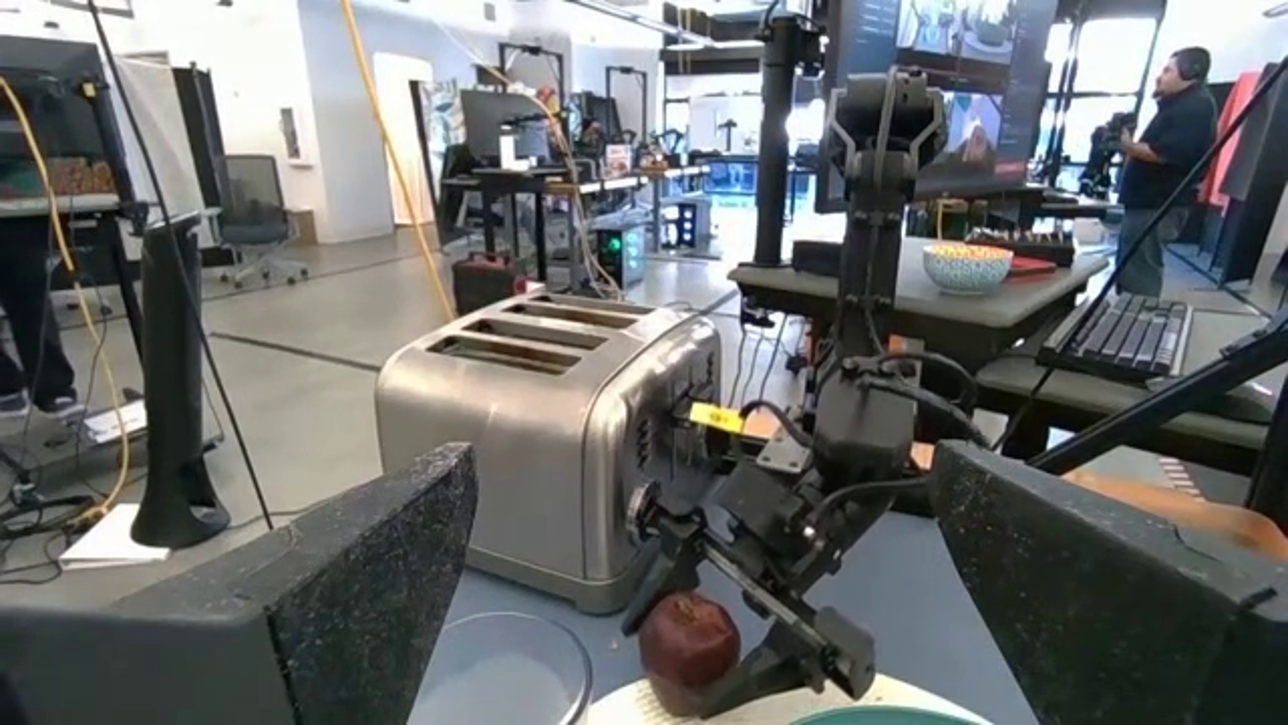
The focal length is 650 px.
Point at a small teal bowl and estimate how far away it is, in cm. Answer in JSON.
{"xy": [969, 268], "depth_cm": 99.7}
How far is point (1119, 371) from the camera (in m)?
1.00
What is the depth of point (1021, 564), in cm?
8.6
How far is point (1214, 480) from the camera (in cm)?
83.8
